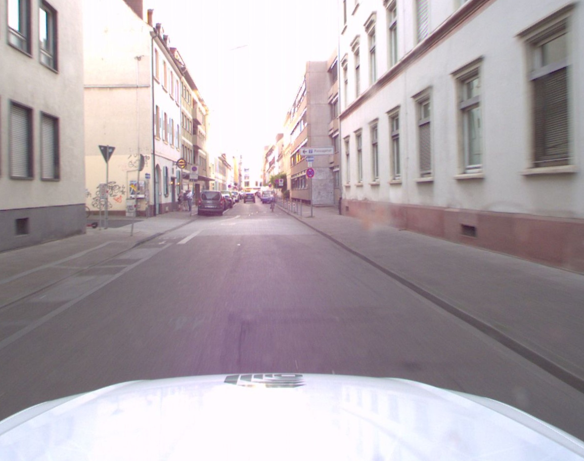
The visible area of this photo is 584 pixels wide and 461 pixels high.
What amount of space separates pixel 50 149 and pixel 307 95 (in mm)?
34037

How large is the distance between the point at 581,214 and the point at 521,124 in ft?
7.63

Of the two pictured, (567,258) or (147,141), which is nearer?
(567,258)

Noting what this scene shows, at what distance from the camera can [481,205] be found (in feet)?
37.5

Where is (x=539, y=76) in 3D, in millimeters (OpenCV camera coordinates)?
(4531, -2847, 9049)

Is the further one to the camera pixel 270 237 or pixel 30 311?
pixel 270 237

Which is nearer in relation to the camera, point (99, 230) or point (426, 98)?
point (426, 98)

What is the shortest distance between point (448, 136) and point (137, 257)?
28.7 ft

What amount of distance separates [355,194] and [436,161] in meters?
11.1

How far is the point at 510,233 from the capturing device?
33.2 feet

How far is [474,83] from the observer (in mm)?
12402

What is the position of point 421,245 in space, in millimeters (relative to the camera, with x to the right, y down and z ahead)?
(3139, 334, 12224)

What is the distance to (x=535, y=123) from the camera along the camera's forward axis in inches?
367

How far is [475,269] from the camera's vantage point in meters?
8.82

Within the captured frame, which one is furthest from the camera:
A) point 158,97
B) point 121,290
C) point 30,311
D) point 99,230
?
point 158,97

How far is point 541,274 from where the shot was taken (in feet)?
26.1

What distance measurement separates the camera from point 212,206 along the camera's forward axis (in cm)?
3328

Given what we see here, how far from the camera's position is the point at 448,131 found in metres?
13.0

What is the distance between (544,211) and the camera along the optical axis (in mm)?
9050

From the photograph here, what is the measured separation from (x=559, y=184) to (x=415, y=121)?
753cm

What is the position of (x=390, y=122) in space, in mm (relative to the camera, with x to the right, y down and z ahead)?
(3689, -4114, 18368)

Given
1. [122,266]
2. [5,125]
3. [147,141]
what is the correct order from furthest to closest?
[147,141] > [5,125] > [122,266]

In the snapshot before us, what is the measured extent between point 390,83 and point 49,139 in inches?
481
